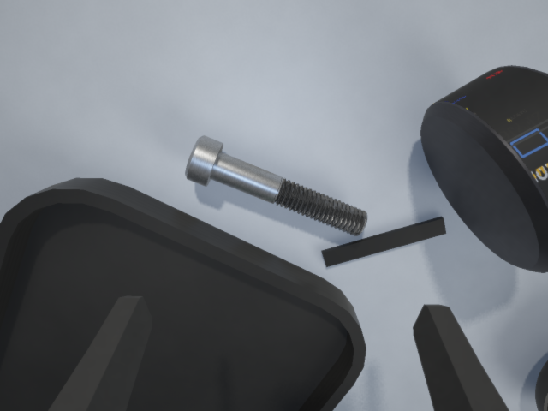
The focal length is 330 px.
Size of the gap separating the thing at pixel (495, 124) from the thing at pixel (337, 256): 12 mm
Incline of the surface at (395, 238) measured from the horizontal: 0°
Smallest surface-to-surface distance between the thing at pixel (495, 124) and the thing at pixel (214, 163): 42 mm
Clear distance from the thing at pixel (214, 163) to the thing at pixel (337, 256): 13 mm
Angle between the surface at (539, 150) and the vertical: 59°
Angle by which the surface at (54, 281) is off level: 0°
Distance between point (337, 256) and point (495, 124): 114 mm
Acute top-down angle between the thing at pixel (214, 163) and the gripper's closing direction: 22°
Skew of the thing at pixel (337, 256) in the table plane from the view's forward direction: 73°
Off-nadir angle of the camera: 20°
